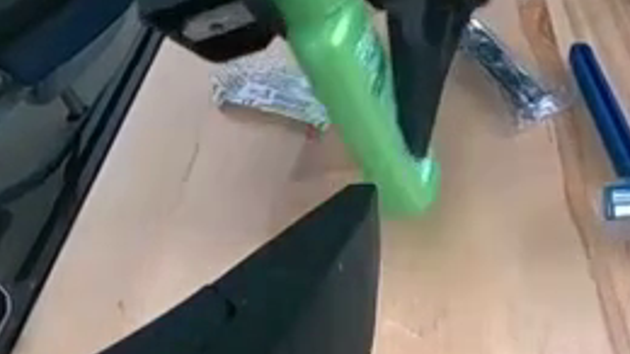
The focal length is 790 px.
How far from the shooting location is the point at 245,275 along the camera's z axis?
0.263 feet

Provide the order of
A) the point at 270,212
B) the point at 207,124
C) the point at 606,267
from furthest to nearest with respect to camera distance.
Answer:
1. the point at 207,124
2. the point at 270,212
3. the point at 606,267

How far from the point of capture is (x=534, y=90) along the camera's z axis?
331mm

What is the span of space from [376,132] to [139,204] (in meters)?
0.15

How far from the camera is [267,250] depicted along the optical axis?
0.280ft

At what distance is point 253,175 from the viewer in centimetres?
36.1

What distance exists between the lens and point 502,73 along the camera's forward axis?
1.126ft

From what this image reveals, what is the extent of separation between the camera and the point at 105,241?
1.192 feet

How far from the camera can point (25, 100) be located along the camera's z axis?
4.514 ft

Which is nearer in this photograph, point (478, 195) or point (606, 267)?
point (606, 267)

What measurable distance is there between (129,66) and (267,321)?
428mm

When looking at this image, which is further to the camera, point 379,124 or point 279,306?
point 379,124

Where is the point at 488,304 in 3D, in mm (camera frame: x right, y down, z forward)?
(59, 43, 265)

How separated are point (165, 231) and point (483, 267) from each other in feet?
0.47

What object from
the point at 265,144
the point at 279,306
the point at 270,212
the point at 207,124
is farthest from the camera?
the point at 207,124

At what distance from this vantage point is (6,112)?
1388 millimetres

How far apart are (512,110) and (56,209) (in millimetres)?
212

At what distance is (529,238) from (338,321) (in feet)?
0.69

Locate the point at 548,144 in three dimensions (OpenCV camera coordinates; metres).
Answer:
(0.095, -0.013, 0.310)

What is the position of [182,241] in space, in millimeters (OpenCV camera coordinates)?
(-52, 25, 345)

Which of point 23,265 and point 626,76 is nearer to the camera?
point 626,76

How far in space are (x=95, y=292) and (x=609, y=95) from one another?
0.22 meters

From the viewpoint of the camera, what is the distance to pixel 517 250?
10.86 inches
